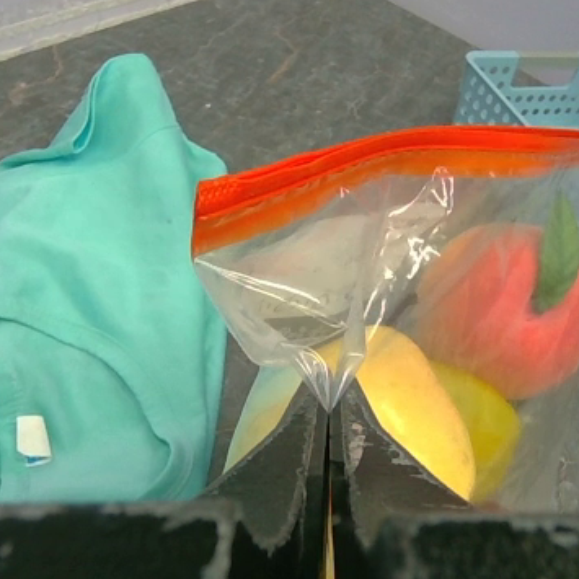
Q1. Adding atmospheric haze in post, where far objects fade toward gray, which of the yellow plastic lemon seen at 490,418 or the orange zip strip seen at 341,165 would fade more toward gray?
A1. the yellow plastic lemon

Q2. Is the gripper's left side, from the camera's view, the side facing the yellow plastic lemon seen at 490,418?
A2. no

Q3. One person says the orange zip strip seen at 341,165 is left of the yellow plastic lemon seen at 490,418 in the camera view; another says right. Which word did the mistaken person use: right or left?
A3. right

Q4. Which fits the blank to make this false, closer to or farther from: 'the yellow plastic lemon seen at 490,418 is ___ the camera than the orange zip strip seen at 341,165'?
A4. closer to

